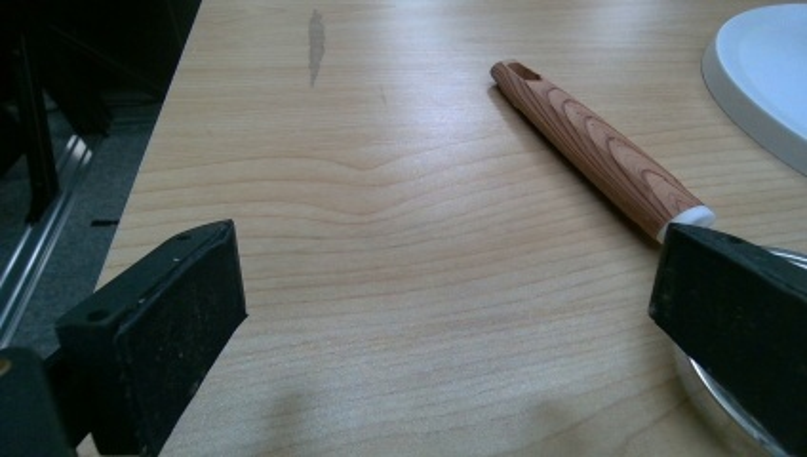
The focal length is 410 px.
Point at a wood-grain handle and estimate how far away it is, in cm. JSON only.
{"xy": [640, 185], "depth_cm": 14.1}
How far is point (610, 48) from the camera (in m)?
0.242
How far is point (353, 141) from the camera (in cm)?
18.1
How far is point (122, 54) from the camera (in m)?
1.119
